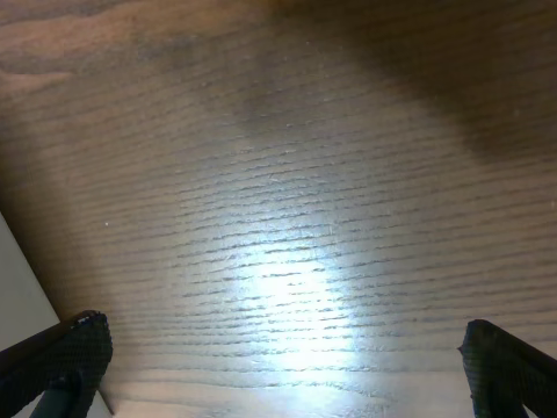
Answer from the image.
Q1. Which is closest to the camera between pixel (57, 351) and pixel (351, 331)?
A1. pixel (57, 351)

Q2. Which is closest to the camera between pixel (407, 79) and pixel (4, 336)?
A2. pixel (407, 79)

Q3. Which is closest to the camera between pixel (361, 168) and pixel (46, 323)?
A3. pixel (361, 168)

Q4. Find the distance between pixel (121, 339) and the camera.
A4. 20.2cm

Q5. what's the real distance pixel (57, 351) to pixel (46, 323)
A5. 14.3cm

